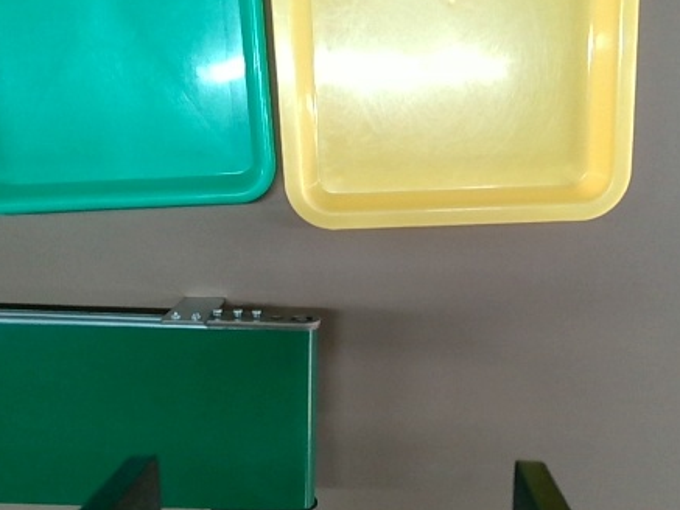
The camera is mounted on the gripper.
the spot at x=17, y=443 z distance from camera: 0.475 meters
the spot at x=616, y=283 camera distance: 0.490 meters
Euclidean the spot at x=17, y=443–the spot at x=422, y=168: 0.378 meters
